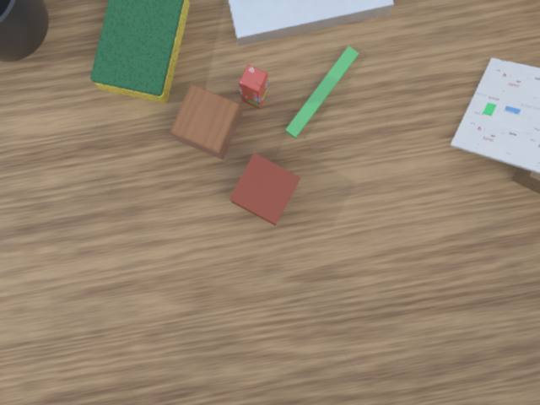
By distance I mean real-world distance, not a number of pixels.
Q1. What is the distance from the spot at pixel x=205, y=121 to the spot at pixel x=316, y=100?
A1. 11cm.

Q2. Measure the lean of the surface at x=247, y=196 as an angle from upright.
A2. 90 deg.

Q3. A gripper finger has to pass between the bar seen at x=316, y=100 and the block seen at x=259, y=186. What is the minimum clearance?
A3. 3cm.

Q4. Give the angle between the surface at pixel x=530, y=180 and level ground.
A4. 89 deg.

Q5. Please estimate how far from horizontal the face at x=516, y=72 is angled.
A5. 32 deg.

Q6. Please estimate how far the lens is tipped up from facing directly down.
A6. 4 deg.

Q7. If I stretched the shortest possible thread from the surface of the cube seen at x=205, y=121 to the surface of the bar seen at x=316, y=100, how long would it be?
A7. 4cm.

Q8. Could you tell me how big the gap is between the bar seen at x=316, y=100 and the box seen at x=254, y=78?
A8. 3cm.

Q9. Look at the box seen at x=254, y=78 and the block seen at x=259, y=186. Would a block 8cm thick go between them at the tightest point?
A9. No.

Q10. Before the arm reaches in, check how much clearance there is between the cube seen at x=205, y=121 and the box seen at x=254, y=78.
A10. 1cm.

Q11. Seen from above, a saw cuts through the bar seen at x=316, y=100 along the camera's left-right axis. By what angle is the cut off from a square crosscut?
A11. 35 deg.

